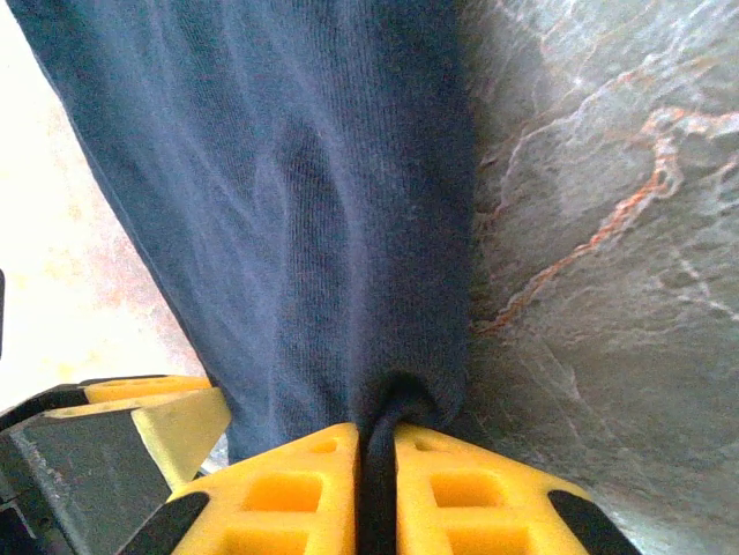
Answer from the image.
Which lies at a shorter distance from the camera: point (417, 353) or point (143, 489)? Between point (417, 353) and point (143, 489), the one closer to the camera is point (417, 353).
What's the camera depth reading for point (171, 533)? Along the camera's viewing axis, point (171, 533) is 5.5 cm out.
Measure point (193, 237) to point (171, 533), straight line. The segment joining point (193, 237) and point (171, 533) has a length of 12.5 cm.
How far does point (501, 293) lie from the point of view of this shot? Measured from the camera, point (501, 293) is 8.6 cm away.
